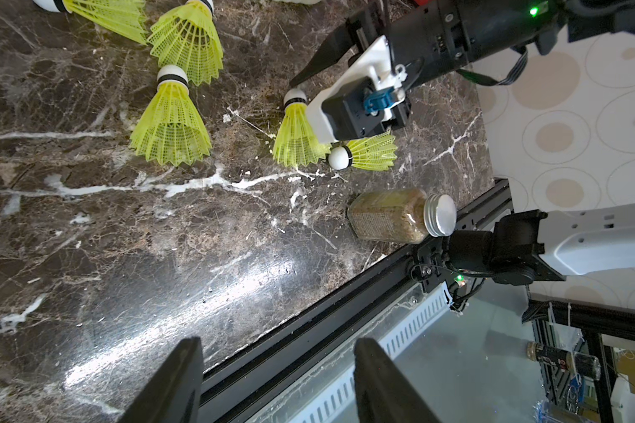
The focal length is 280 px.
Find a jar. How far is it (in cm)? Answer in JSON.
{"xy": [391, 215], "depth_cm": 32.0}
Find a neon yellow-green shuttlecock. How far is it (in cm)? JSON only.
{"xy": [298, 148], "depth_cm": 32.9}
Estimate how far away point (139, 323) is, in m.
0.238
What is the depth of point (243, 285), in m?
0.291
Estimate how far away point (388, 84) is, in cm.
22.6
